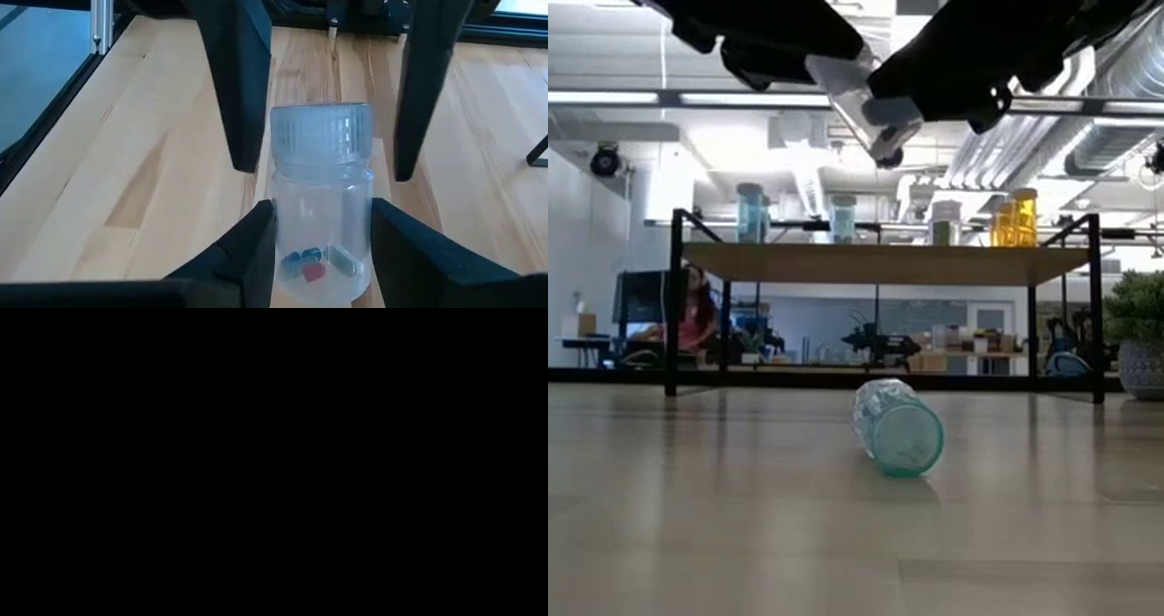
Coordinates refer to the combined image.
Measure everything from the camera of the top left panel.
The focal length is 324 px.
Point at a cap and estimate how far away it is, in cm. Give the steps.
Location: (322, 131)
Endpoints: (270, 139), (372, 133)
Span in pixels = sqrt((372 - 270)^2 + (139 - 133)^2) = 102 px
Physical span: about 3.1 cm
Distance = focal length * physical span / span in pixels = 324 * 3.1 / 102 = 9.8 cm
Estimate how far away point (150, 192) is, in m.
0.301
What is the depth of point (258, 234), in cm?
7.9
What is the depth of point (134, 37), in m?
0.462
